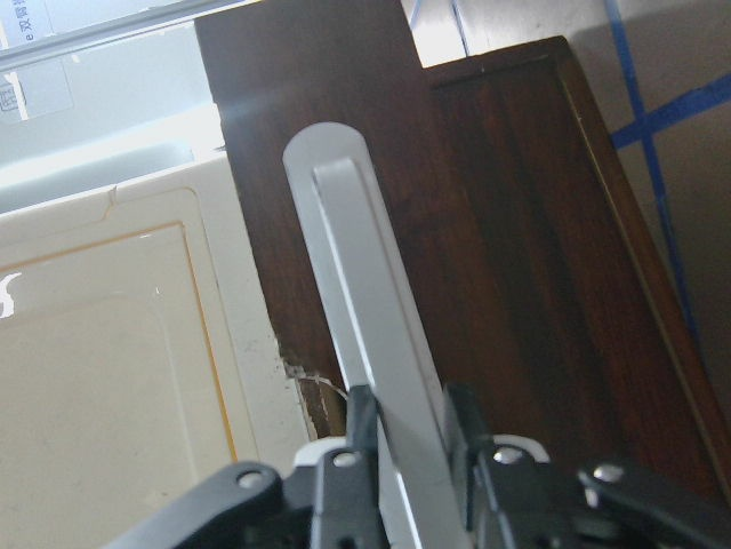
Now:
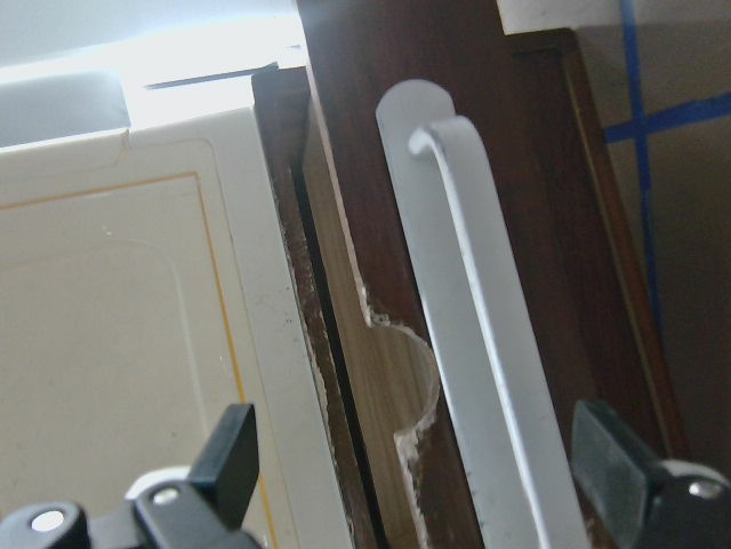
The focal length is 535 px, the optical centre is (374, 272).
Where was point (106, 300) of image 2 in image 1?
[97, 355]
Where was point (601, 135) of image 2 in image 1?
[609, 141]
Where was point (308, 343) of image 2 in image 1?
[299, 390]
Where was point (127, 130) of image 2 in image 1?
[115, 187]
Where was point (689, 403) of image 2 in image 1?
out of view
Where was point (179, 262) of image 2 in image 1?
[167, 312]
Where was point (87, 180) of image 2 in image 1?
[78, 238]
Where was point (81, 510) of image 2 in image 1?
on the gripper
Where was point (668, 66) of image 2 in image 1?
[662, 57]
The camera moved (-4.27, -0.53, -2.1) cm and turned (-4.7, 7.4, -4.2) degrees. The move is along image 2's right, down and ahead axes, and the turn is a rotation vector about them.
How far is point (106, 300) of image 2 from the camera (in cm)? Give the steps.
In image 1: (97, 355)
Lens distortion: small
With the camera's turn undone = (97, 355) rotated by (4.7, -7.4, 4.2) degrees = (1, 291)
Parallax in x = 1 - 106 = -105 px
Pixels from centre = 1 - 374 = -373 px
Depth = (focal length * move right - pixels from centre * move ahead) / parallax = (535 * (-4.27) - (-373) * (-2.1)) / (-105) = (-2284.45 - 783.3) / (-105) = -3067.75 / (-105) = 29.2 cm
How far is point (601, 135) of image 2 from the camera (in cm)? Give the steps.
In image 1: (609, 141)
Lens distortion: small
With the camera's turn undone = (609, 141) rotated by (4.7, -7.4, 4.2) degrees = (545, 116)
Parallax in x = 545 - 601 = -56 px
Pixels from centre = 545 - 374 = 171 px
Depth = (focal length * move right - pixels from centre * move ahead) / parallax = (535 * (-4.27) - 171 * (-2.1)) / (-56) = (-2284.45 - (-359.1)) / (-56) = -1925.35 / (-56) = 34.4 cm
